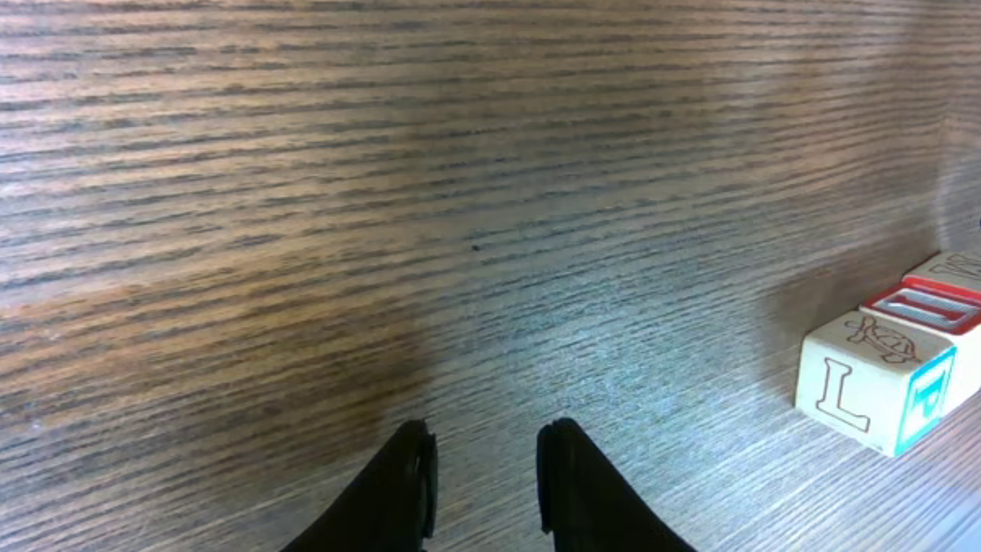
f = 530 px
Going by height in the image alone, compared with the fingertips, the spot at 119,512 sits lower.
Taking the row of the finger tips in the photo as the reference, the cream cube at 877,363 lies above it.
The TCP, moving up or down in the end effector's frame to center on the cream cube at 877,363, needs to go 1 inch down.
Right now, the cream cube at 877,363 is 5 inches from the gripper tips.
